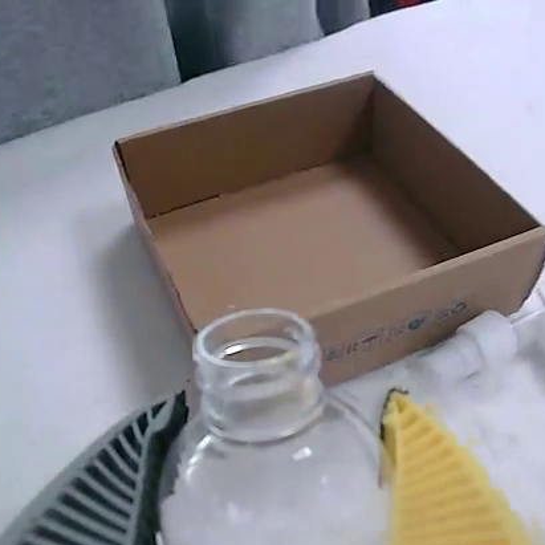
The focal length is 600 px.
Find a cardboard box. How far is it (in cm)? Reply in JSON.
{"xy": [414, 312], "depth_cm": 24.9}
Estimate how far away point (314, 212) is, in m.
0.35
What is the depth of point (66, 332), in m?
0.32
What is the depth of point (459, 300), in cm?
25.6
